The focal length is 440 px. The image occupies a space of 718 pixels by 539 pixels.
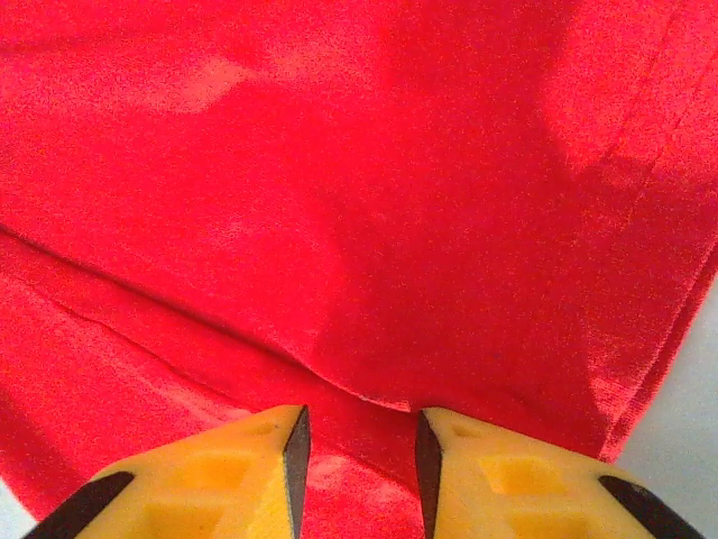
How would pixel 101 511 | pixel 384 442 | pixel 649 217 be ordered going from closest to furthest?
1. pixel 101 511
2. pixel 649 217
3. pixel 384 442

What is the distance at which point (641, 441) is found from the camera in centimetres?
8.4

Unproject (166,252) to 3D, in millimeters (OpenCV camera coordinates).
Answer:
(-55, -5, 126)

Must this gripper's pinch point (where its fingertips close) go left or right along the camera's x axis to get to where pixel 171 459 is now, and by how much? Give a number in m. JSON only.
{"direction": "left", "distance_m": 0.030}

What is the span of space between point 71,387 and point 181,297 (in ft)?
0.19

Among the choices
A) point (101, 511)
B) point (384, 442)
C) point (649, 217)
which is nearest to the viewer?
point (101, 511)

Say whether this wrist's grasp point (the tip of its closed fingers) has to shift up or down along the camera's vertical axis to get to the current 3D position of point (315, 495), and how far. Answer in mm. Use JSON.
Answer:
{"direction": "down", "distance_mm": 23}

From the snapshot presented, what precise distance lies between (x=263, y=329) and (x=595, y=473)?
0.08 m

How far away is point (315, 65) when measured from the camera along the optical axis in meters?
0.10

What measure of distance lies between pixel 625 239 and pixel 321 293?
6.5 centimetres

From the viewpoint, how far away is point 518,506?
0.06m

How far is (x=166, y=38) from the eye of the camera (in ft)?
0.38

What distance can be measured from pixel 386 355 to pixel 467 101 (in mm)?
58

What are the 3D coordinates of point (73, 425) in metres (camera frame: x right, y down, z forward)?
(-0.094, 0.052, 0.145)

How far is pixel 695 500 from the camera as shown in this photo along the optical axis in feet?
0.27

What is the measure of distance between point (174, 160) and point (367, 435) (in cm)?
9.0

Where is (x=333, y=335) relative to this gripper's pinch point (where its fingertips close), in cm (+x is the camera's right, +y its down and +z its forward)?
(-0.7, -1.8, 1.3)

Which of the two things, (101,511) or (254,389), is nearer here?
(101,511)

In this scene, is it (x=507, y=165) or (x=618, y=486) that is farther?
(x=507, y=165)

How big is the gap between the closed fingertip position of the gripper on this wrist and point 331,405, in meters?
0.02

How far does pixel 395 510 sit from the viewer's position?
0.10 meters

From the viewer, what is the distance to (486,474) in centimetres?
7.0

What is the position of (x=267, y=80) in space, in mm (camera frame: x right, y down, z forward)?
(-21, -45, 105)

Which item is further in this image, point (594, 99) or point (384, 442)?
point (384, 442)

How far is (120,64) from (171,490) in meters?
0.11

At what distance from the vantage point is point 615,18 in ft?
0.25

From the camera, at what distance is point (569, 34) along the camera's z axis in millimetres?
79
